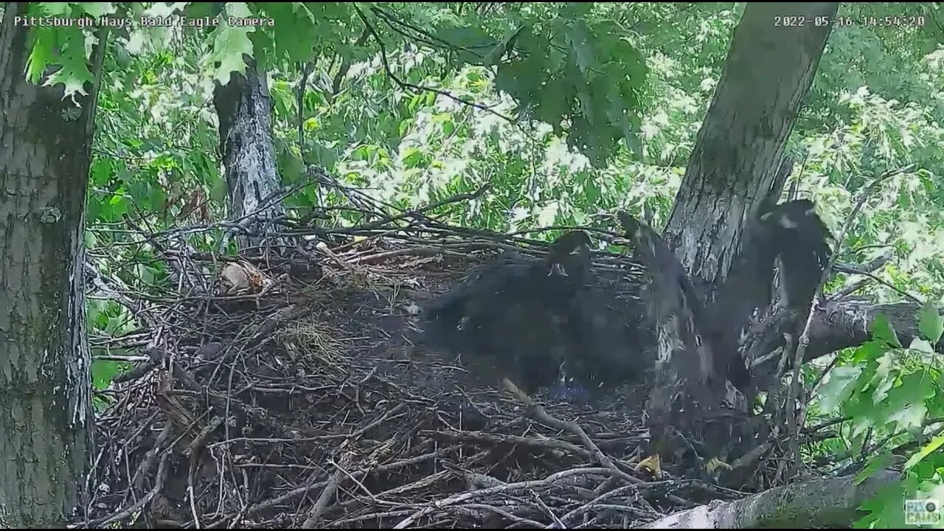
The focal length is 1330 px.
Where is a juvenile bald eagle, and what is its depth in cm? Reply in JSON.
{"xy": [515, 312], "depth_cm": 374.4}
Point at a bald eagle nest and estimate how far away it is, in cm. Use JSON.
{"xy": [352, 405], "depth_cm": 343.3}
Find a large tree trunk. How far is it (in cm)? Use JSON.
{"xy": [248, 148], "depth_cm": 459.8}
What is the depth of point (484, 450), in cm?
320.6
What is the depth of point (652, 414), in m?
3.197
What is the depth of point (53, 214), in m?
2.924
